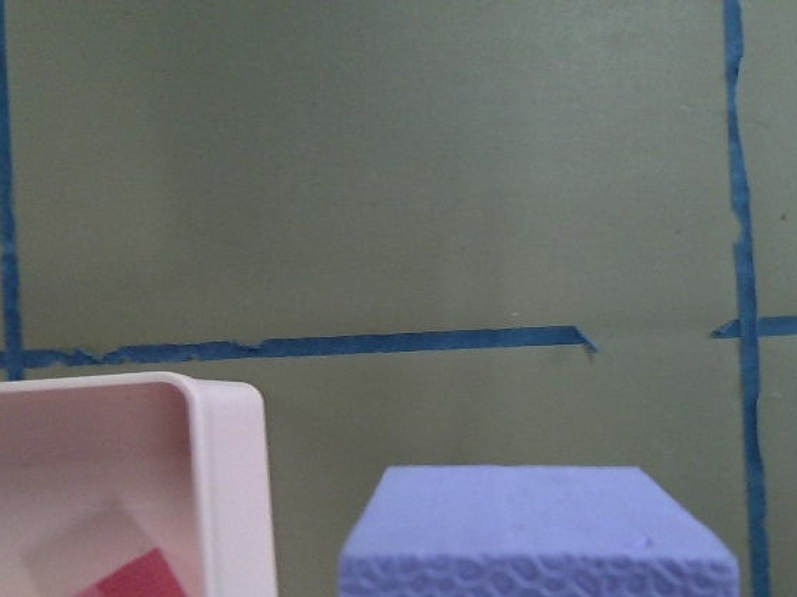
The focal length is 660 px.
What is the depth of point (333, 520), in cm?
35.8
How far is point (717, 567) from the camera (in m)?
0.091
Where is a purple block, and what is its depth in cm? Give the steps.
Position in the image: (491, 577)
Opposite edges: (339, 577), (737, 577)
Apparent span = 737 - 339 = 398 px
Physical span ~ 5.5 cm
Distance from the camera = focal length * physical span / apparent span = 660 * 5.5 / 398 = 9.1 cm
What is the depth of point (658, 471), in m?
0.352
